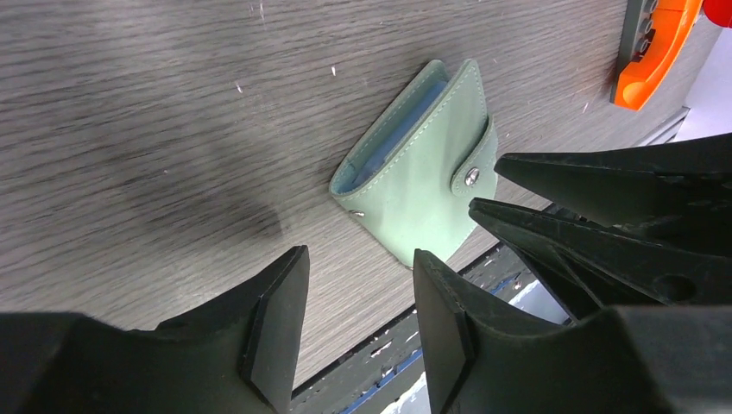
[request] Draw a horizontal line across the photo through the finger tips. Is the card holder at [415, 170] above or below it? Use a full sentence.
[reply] In the photo, the card holder at [415, 170] is above the finger tips.
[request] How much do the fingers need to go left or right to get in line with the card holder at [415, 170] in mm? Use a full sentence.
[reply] The horizontal offset in the image from the tool tip to the card holder at [415, 170] is 24 millimetres right.
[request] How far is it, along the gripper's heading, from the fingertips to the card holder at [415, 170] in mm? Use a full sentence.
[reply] The card holder at [415, 170] lies ahead of the gripper tips, along the gripper axis, by 31 millimetres.
